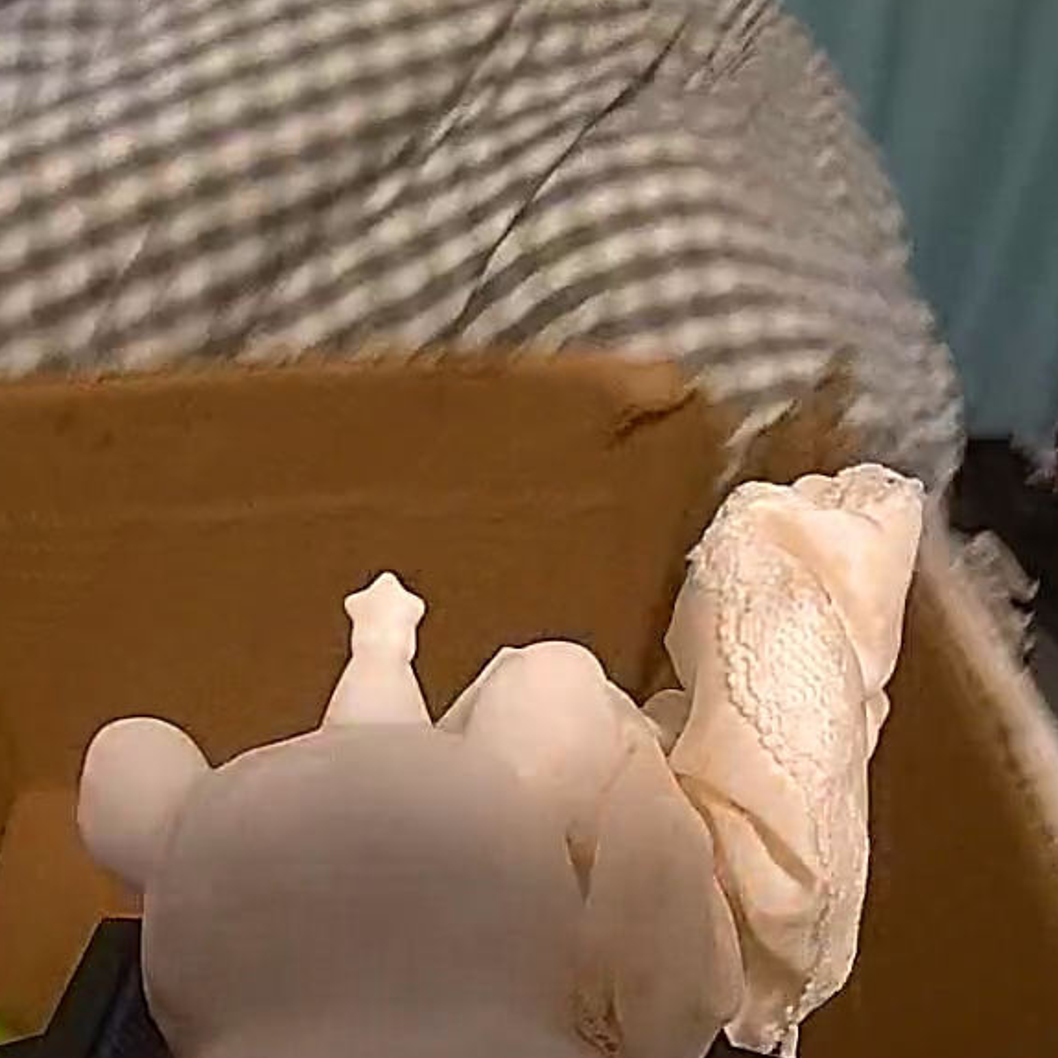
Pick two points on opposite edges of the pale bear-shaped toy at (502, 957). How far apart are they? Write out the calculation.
Actual size: about 5.4 cm
Endpoints: (146, 982), (734, 942)
Size in the image = sqrt((734 - 146)^2 + (982 - 942)^2) = 589 px
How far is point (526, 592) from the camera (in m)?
0.314
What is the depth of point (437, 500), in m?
0.291
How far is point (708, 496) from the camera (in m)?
0.284
